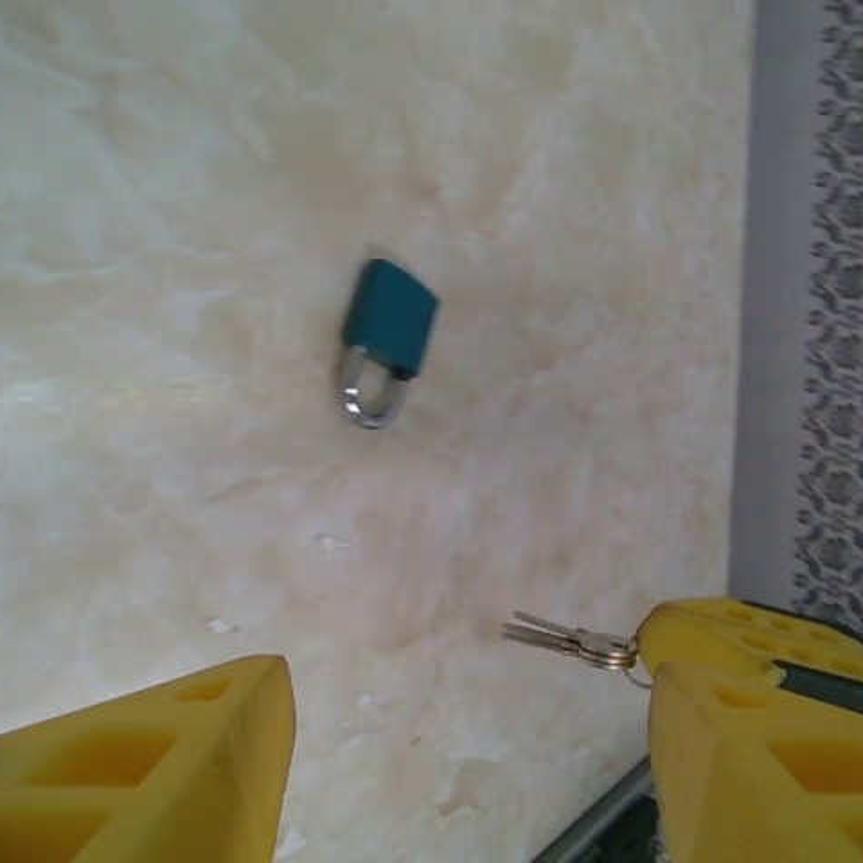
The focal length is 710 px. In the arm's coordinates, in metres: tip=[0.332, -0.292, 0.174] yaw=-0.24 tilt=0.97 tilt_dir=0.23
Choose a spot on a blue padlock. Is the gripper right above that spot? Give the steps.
Blue padlock: pixel (389, 324)
Going straight down, the gripper lands at: (13, 535)
Gap right in the image ≈ 0.127 m
Gap up in the image ≈ 0.064 m
Image right, in the arm's axes = (cos(yaw), sin(yaw)) = (cos(-0.24), sin(-0.24)) = (0.971, -0.238)
Image up, in the arm's axes = (-sin(yaw), cos(yaw)) = (0.238, 0.971)
Move = gap right × image right + gap up × image up = 0.127 × (0.971, -0.238) + 0.064 × (0.238, 0.971) = (0.139, 0.032) m
New position = tip + move = (0.332, -0.292) + (0.139, 0.032) = (0.471, -0.260) m
Distance to move = √(0.139² + 0.032²) = 0.143 m
Lined up (within 0.02 m)? 0.143 ≥ 0.02, so no
